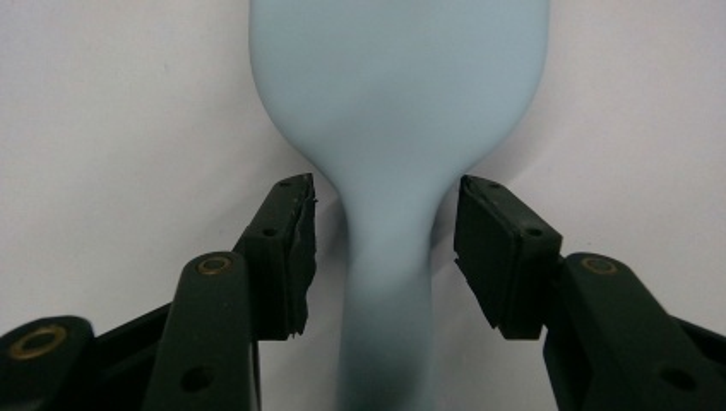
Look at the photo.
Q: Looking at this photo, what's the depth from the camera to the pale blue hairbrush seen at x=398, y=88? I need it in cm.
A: 7.7 centimeters
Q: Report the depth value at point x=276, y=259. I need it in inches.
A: 2.9 inches
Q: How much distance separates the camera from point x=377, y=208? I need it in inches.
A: 3.2 inches
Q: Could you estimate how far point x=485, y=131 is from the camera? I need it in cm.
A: 7.8 centimeters
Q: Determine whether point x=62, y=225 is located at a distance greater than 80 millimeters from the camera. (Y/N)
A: Y
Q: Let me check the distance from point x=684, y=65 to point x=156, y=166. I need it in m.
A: 0.174 meters
